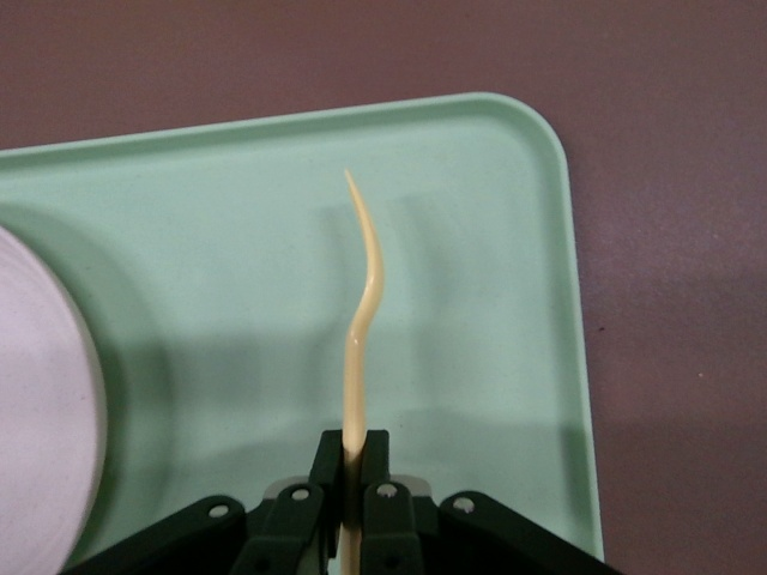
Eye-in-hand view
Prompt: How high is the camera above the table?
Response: It's 190 millimetres up.

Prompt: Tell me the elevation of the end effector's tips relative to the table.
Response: The drop is 25 millimetres.

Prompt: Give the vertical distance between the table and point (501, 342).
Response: It's 0 millimetres up.

